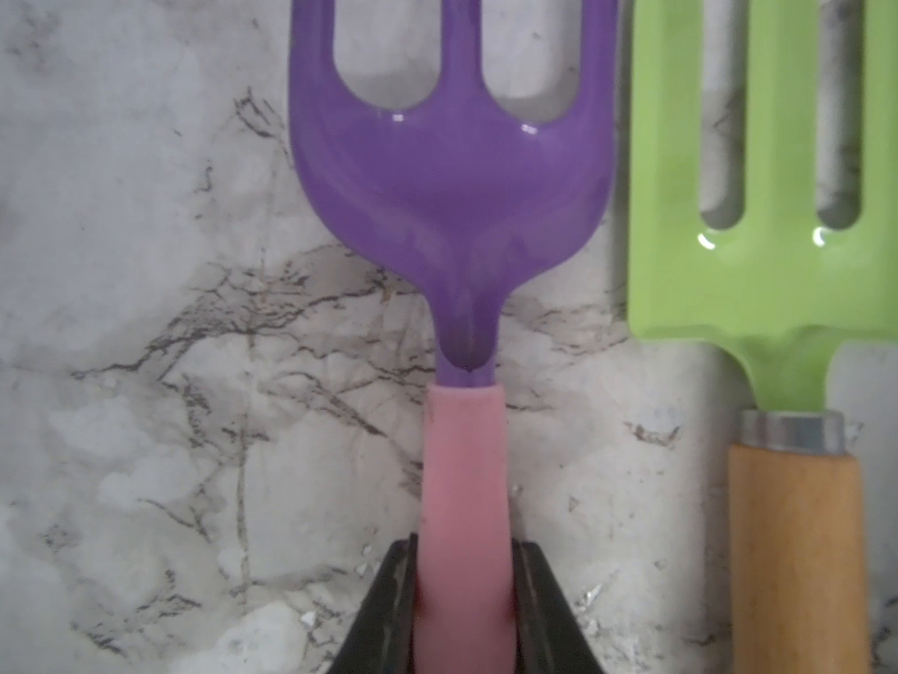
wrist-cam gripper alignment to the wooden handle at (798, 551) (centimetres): 7.1 to the right / 1.7 up
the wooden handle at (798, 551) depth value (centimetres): 7.8
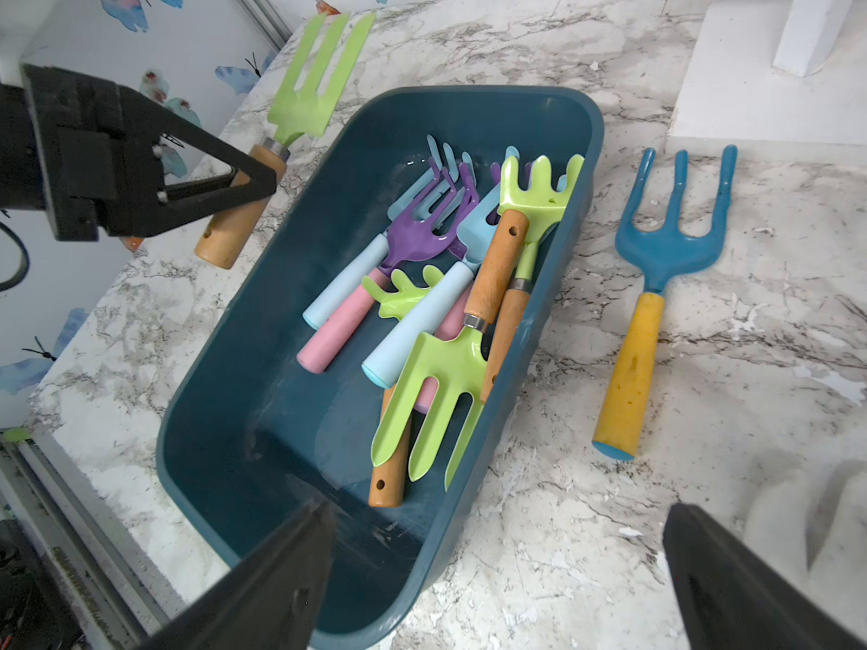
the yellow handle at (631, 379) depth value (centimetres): 22.0
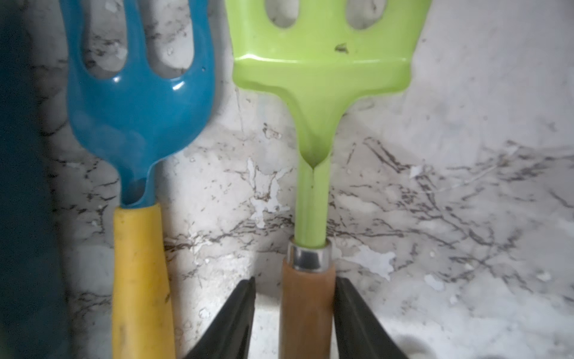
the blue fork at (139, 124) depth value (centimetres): 8.8
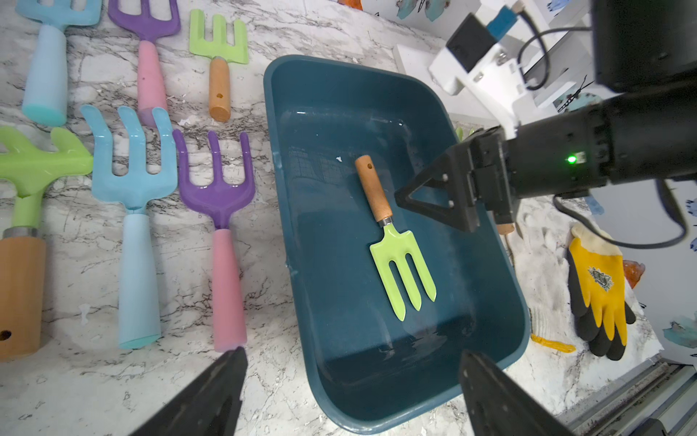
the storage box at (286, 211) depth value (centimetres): 20.7
